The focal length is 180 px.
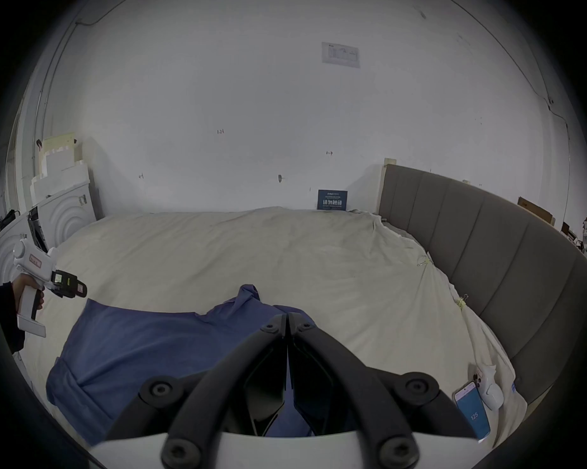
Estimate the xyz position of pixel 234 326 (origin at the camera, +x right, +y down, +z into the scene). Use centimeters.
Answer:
(-11.5, 17.8, 30.7)

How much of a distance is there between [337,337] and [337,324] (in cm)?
3.3

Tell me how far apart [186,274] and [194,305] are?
136 mm

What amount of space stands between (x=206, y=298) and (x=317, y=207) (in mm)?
829

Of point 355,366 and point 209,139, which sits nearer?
point 355,366

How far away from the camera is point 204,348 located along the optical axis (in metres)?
0.264

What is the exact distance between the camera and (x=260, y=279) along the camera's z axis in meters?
0.456

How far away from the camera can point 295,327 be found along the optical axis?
0.276 feet

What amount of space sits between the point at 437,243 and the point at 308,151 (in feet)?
2.522

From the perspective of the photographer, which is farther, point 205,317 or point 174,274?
point 174,274

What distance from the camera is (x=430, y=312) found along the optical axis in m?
0.317

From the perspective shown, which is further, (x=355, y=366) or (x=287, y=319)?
(x=287, y=319)

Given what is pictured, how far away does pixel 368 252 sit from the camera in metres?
0.567

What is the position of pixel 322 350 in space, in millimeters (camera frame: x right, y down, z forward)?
(13, 49, 65)

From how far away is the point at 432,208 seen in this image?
0.508 meters

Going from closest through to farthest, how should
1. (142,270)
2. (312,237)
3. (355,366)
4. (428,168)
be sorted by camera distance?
(355,366) → (142,270) → (312,237) → (428,168)

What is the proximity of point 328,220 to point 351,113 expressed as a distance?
62.8 centimetres

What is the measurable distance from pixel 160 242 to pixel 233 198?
0.516 meters

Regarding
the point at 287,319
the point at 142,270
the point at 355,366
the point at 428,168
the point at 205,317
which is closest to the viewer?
the point at 355,366

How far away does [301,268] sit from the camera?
50.4cm

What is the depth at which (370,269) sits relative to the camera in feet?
1.593

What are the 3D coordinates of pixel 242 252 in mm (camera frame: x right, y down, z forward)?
(-168, 58, 573)

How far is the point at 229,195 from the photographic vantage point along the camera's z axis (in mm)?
1012
